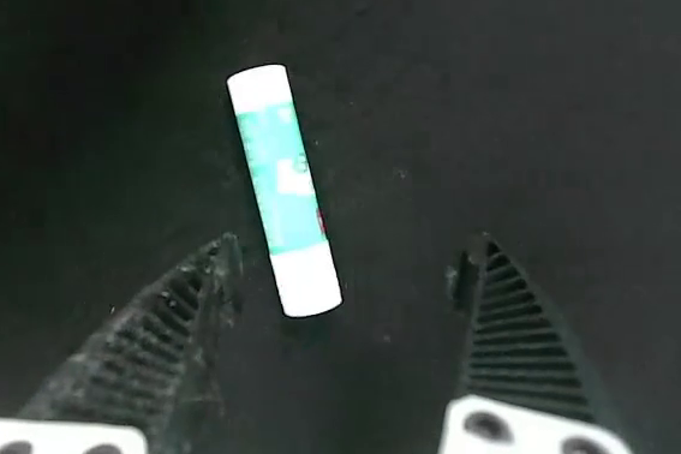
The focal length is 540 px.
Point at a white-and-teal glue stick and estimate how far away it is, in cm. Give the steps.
Position in the image: (281, 193)
Opposite edges: (254, 67), (315, 314)
Size in pixels = √((315 − 254)² + (314 − 67)²) = 254 px
Actual size ≈ 8.7 cm
Distance = focal length × actual size / size in pixels = 540 × 8.7 / 254 = 18.5 cm
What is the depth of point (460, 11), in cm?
22.2
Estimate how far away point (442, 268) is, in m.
0.211
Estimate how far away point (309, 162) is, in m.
0.203
